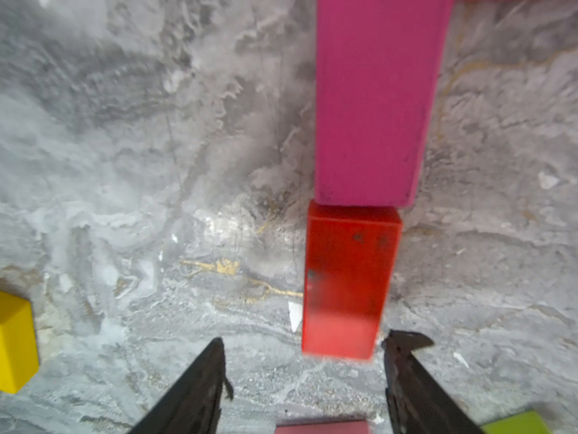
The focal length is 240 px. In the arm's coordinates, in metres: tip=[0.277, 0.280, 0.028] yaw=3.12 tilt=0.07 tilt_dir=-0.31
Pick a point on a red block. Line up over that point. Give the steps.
Red block: at (349, 277)
Where the gripper would land: (308, 347)
Offset right in the picture ≈ 0.013 m
Offset up in the picture ≈ 0.035 m
Picture right, in the arm's axes = (cos(yaw), sin(yaw)) = (cos(3.12), sin(3.12)) = (-1.000, 0.022)
Picture up, in the arm's axes = (-sin(yaw), cos(yaw)) = (-0.022, -1.000)
Move = offset right × picture right + offset up × picture up = 0.013 × (-1.000, 0.022) + 0.035 × (-0.022, -1.000) = (-0.014, -0.035) m
New position = tip + move = (0.277, 0.280) + (-0.014, -0.035) = (0.263, 0.245) m
Length of the move = √((-0.014)² + (-0.035)²) = 0.038 m
Lined up already (within 0.02 m)? 0.038 ≥ 0.02, so no
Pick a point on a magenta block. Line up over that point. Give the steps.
Magenta block: at (374, 101)
Where the gripper would land: (308, 347)
Offset right in the picture ≈ 0.015 m
Offset up in the picture ≈ 0.085 m
Picture right, in the arm's axes = (cos(yaw), sin(yaw)) = (cos(3.12), sin(3.12)) = (-1.000, 0.022)
Picture up, in the arm's axes = (-sin(yaw), cos(yaw)) = (-0.022, -1.000)
Move = offset right × picture right + offset up × picture up = 0.015 × (-1.000, 0.022) + 0.085 × (-0.022, -1.000) = (-0.017, -0.085) m
New position = tip + move = (0.277, 0.280) + (-0.017, -0.085) = (0.260, 0.195) m
Length of the move = √((-0.017)² + (-0.085)²) = 0.087 m
Lined up already (within 0.02 m)? 0.087 ≥ 0.02, so no
